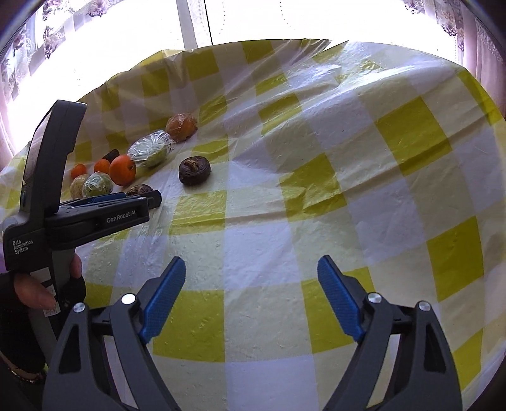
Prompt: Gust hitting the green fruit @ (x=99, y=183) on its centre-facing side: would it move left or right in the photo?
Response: left

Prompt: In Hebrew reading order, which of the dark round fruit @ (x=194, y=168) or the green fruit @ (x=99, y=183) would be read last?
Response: the green fruit

